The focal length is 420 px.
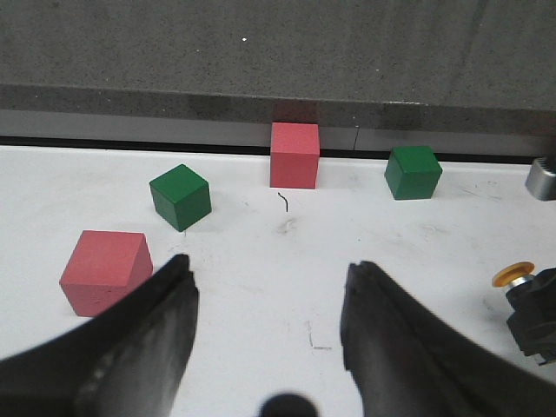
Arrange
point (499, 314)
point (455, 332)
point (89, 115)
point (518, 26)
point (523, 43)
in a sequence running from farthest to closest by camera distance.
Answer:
point (518, 26)
point (523, 43)
point (89, 115)
point (499, 314)
point (455, 332)

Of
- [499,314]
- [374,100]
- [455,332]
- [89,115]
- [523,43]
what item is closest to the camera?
[455,332]

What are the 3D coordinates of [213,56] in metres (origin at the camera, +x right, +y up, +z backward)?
(-0.091, 0.184, -0.596)

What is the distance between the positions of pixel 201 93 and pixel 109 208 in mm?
179

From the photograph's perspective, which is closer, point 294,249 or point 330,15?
point 294,249

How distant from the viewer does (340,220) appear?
0.52 m

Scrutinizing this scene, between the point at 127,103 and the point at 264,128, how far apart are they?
0.584 ft

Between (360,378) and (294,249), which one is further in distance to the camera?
(294,249)

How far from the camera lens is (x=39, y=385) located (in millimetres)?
60

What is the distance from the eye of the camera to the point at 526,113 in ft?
1.75

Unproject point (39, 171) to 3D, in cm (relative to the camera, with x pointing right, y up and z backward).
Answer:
(-31.0, 2.3, -55.7)

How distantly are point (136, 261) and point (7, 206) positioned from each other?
22.8cm

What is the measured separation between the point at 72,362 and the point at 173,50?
593mm

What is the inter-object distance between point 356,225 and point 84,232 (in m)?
0.30

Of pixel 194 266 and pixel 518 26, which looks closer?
pixel 194 266

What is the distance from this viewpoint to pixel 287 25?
2.223 ft

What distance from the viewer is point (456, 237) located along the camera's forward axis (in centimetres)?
50.3

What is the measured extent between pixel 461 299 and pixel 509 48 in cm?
41.5

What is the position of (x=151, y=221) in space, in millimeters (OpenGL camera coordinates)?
(-150, -38, -504)

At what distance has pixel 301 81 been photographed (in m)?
0.56

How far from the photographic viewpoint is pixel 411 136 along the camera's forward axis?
580 mm

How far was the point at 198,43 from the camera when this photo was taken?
0.62 metres

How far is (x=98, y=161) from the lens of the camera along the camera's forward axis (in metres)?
0.58
